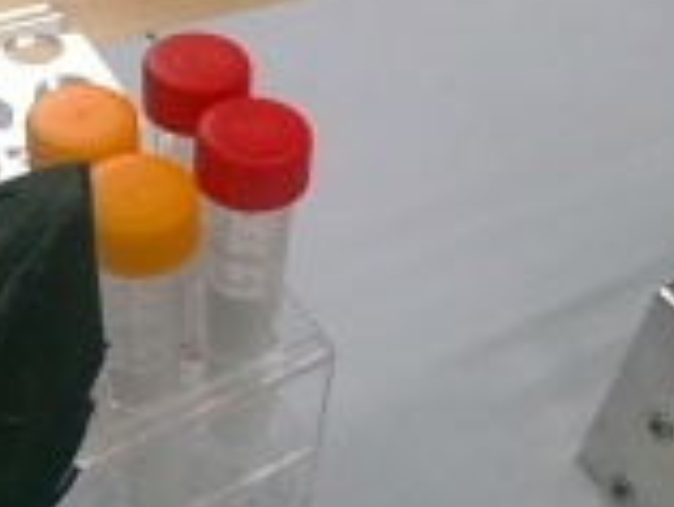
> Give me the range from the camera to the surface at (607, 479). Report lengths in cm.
about 26.4 cm
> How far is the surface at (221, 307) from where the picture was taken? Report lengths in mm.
about 189 mm
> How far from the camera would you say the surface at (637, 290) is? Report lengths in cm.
about 32.7 cm
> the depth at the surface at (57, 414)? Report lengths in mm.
about 86 mm
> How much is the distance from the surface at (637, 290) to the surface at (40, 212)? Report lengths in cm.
about 27.6 cm
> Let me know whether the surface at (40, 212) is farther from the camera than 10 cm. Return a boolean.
false
